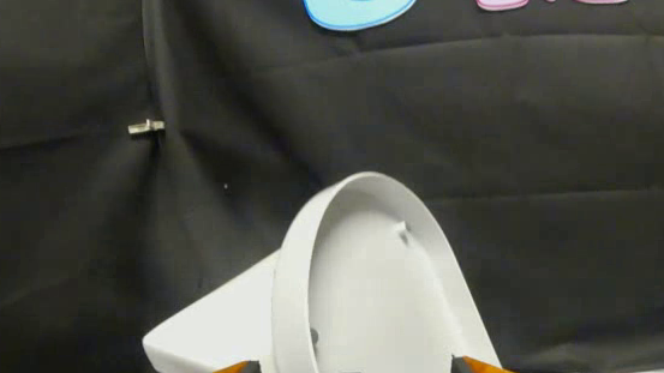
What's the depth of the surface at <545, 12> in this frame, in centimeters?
65.5cm
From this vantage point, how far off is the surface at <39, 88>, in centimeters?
77.1cm
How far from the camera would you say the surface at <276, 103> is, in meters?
0.941m
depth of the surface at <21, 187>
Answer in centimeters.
73.2cm
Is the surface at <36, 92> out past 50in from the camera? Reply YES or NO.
NO
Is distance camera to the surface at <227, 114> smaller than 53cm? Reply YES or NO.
NO
